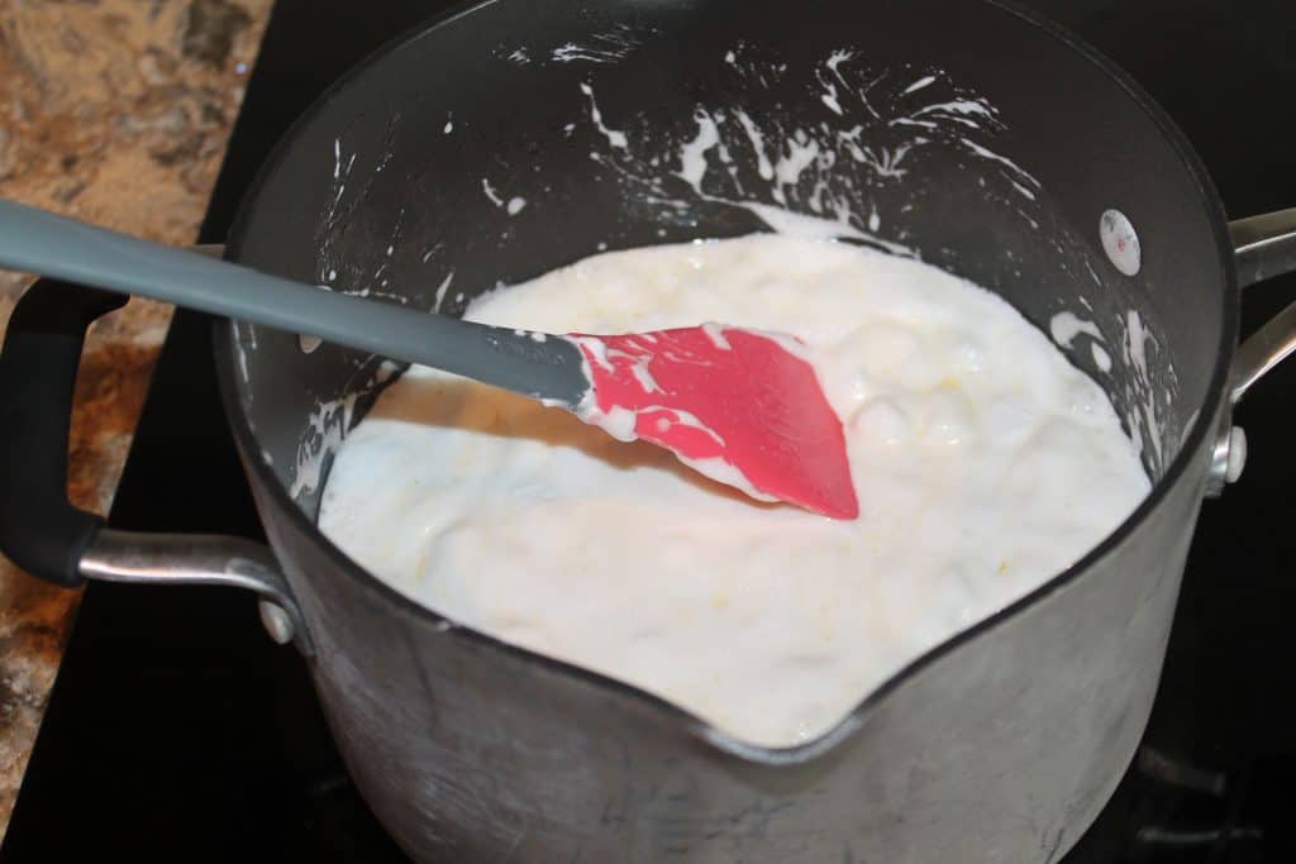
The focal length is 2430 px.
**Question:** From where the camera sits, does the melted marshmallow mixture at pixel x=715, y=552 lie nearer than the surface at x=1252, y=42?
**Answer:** Yep

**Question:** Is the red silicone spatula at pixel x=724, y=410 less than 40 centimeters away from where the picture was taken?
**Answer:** Nope

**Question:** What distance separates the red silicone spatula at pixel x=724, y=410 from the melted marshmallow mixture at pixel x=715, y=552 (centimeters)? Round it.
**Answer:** approx 3 centimeters

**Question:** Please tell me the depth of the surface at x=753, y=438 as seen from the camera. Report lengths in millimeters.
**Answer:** About 558 millimeters.

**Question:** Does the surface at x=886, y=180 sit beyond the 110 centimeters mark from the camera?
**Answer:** Nope

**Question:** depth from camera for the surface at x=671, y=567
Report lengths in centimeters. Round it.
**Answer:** Its depth is about 55 centimeters.

